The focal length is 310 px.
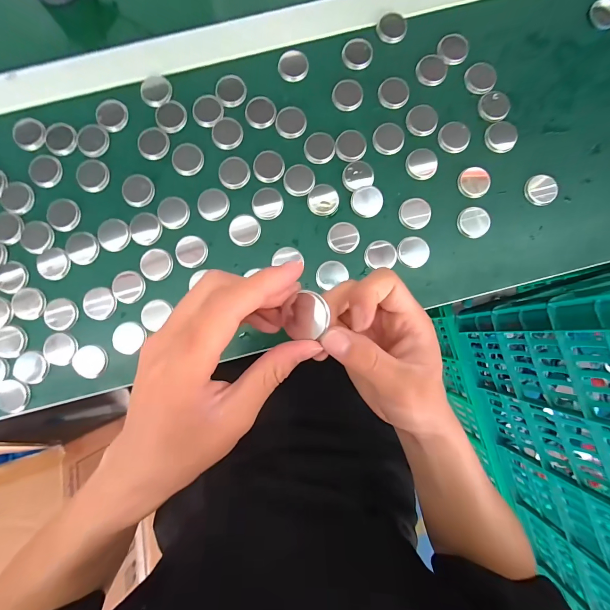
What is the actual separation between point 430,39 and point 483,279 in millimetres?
257

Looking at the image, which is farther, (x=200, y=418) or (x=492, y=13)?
(x=492, y=13)

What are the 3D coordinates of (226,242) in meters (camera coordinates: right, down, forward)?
(-0.077, -0.062, 0.311)

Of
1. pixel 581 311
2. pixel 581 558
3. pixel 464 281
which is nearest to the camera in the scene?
pixel 464 281

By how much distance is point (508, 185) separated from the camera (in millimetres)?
316

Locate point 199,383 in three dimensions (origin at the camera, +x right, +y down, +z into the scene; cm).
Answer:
(-5.0, 3.7, 14.8)

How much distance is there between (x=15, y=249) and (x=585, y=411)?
2.163 feet

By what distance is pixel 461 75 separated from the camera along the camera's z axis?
322 mm

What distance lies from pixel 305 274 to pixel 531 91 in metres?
0.300

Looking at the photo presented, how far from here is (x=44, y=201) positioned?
0.311 m

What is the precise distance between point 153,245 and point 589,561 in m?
0.734

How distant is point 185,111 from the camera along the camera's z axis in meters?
0.319

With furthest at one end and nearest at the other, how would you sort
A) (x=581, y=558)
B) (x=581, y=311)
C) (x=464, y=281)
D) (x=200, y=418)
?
(x=581, y=558) > (x=581, y=311) > (x=464, y=281) > (x=200, y=418)

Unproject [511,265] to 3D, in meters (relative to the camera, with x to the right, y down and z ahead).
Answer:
(0.203, -0.039, 0.309)

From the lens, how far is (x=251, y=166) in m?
0.315

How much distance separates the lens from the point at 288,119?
0.319 meters

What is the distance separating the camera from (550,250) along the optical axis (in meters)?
0.312

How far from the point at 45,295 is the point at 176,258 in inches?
5.11

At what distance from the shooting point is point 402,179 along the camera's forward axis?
0.317m

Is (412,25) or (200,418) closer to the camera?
(200,418)

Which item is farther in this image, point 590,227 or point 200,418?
point 590,227

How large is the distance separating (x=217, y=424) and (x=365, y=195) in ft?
0.815

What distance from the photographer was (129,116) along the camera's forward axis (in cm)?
31.9
